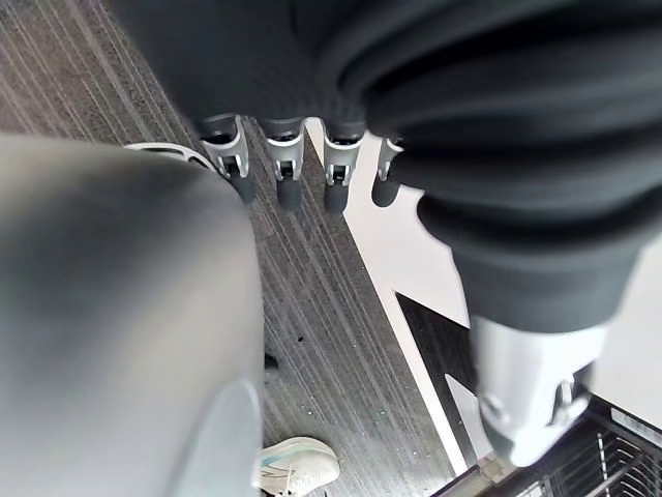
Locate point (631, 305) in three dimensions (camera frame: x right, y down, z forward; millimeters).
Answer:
(167, 22, 187)

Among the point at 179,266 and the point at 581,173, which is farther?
the point at 179,266

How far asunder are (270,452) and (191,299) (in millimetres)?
805

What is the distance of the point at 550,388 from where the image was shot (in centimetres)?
8.9

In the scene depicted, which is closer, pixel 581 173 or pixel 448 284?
pixel 581 173

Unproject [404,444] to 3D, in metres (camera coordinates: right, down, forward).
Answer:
(0.173, 0.473, 0.869)

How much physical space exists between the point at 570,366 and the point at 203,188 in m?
0.119

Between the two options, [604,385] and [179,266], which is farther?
[604,385]

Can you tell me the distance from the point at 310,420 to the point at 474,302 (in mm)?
793

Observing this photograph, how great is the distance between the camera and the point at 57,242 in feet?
0.242

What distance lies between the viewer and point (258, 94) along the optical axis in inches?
3.01

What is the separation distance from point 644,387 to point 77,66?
2.630 ft

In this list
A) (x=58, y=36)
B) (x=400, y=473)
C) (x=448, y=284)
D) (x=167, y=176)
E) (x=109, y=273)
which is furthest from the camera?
(x=400, y=473)

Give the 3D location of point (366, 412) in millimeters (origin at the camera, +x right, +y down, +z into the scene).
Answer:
(67, 363, 812)

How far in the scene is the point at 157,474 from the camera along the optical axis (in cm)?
7.2

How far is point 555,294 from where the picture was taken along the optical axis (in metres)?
0.062

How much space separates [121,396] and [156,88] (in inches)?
25.61

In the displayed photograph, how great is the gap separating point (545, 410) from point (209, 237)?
0.381ft

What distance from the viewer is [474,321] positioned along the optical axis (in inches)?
3.28

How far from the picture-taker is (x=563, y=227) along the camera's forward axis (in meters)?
0.055

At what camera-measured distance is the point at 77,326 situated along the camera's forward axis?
0.067m

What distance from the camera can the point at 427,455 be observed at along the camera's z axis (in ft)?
2.948

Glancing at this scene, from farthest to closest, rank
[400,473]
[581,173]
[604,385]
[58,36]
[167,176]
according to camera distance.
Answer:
[400,473], [58,36], [604,385], [167,176], [581,173]
